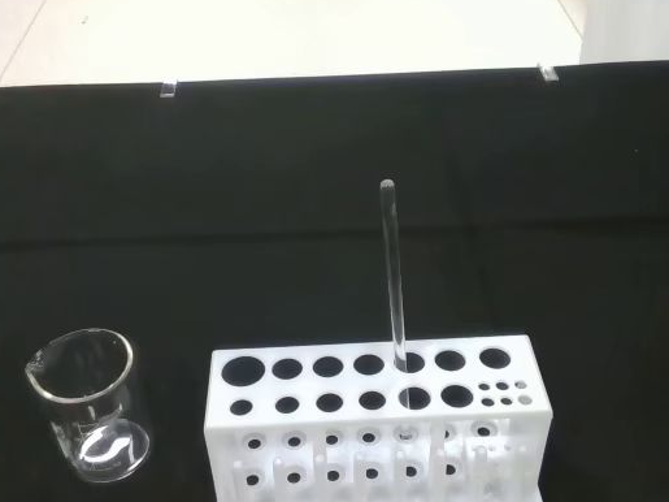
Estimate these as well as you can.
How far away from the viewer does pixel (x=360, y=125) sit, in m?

Around 0.973 meters.

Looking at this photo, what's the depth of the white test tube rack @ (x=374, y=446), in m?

That's 0.545 meters.

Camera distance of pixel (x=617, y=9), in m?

Around 1.639 meters.

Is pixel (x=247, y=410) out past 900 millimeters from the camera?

no

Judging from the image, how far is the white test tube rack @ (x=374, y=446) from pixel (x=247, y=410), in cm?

Around 9.2 centimeters, point to point.

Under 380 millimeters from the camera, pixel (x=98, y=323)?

no

